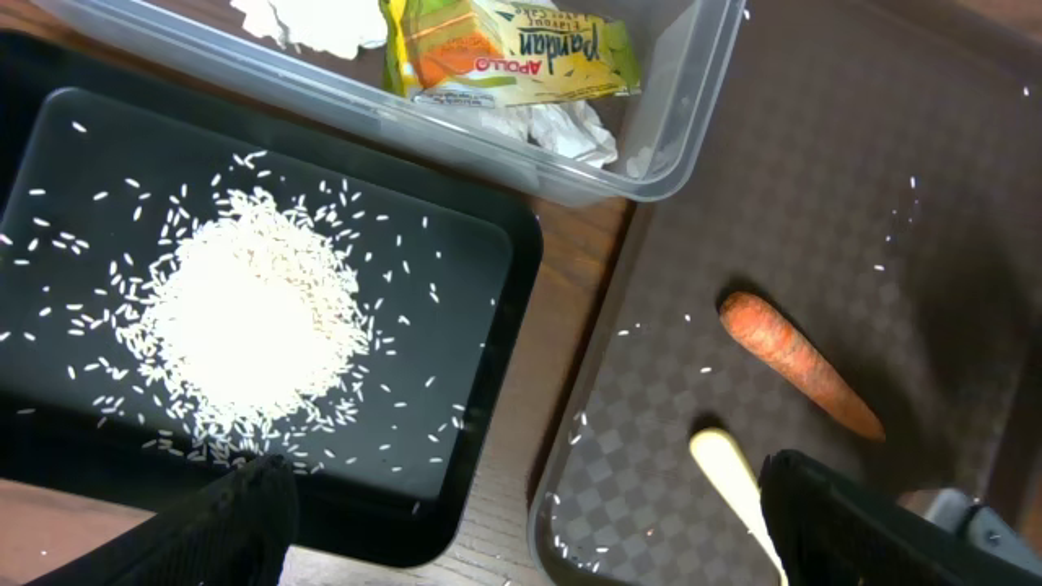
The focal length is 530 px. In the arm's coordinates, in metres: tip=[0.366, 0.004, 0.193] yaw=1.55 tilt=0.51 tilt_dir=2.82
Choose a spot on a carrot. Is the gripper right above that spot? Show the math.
Carrot: pixel (761, 331)
Where the gripper would land: (465, 364)
Gap right in the image ≈ 0.167 m
Gap up in the image ≈ 0.018 m
Image right, in the arm's axes = (cos(yaw), sin(yaw)) = (cos(1.55), sin(1.55)) = (0.021, 1.000)
Image up, in the arm's axes = (-sin(yaw), cos(yaw)) = (-1.000, 0.021)
Move = gap right × image right + gap up × image up = 0.167 × (0.021, 1.000) + 0.018 × (-1.000, 0.021) = (-0.014, 0.167) m
Target = tip + move = (0.366, 0.004) + (-0.014, 0.167) = (0.352, 0.171) m
Distance to move = √((-0.014)² + 0.167²) = 0.168 m
Lined up (within 0.02 m)? 0.168 ≥ 0.02, so no
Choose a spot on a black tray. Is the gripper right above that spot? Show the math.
Black tray: pixel (165, 135)
Where the gripper would land: (465, 364)
Gap right in the image ≈ -0.156 m
Gap up in the image ≈ 0.119 m
Image right, in the arm's axes = (cos(yaw), sin(yaw)) = (cos(1.55), sin(1.55)) = (0.021, 1.000)
Image up, in the arm's axes = (-sin(yaw), cos(yaw)) = (-1.000, 0.021)
Move = gap right × image right + gap up × image up = -0.156 × (0.021, 1.000) + 0.119 × (-1.000, 0.021) = (-0.122, -0.154) m
Target = tip + move = (0.366, 0.004) + (-0.122, -0.154) = (0.244, -0.150) m
Distance to move = √((-0.122)² + (-0.154)²) = 0.196 m
Lined up (within 0.02 m)? 0.196 ≥ 0.02, so no
